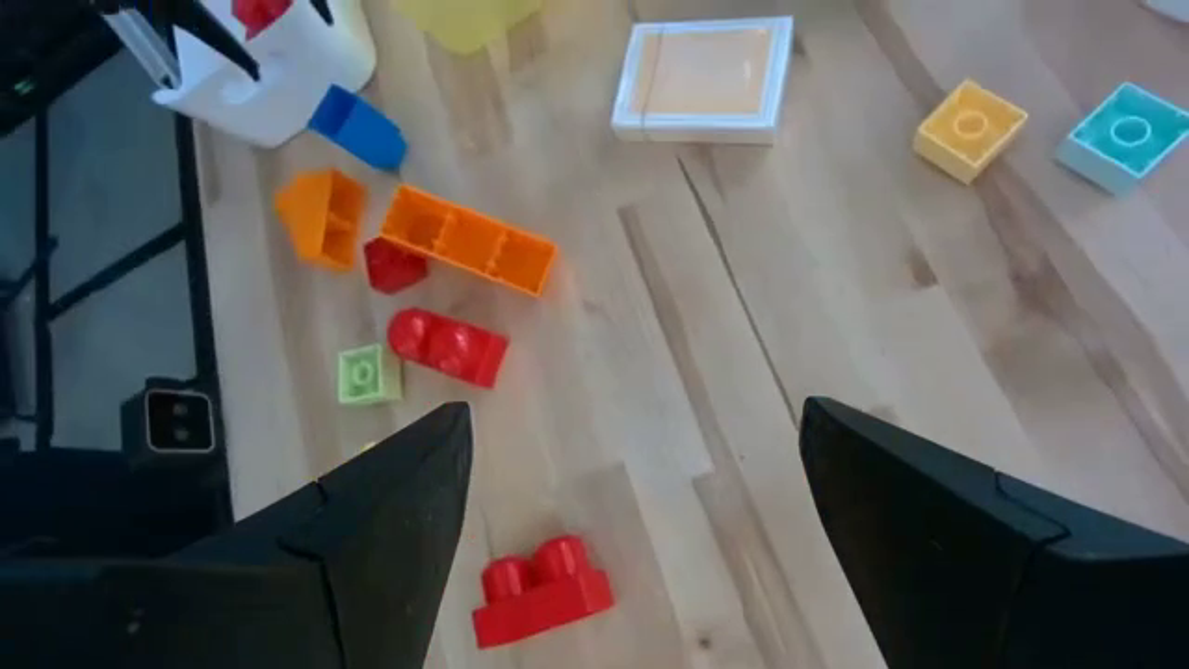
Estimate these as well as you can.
[request] To help a person at the camera spot the red block at [446, 342], should I tell them it's left or right of the yellow block at [968, 129]?
[reply] Left.
[request] If the teal block at [1128, 136] were shoved to the left across the picture, would it head toward the middle or the edge?
[reply] The middle.
[request] One statement says the green block at [368, 378] is right of the image centre; another says it is left. Which should be rejected, the second or the first?
[reply] The first.
[request] If a person has spotted the yellow block at [968, 129], is looking leftward in the picture the right advice for finding the flat white card pack?
[reply] Yes.
[request] Sweeping across the picture rightward, which of the flat white card pack or the red block at [446, 342] gets touched first?
[reply] The red block.
[request] Want the green block at [368, 378] closer to the image centre? Push it from which side, right or left?
[reply] Left.
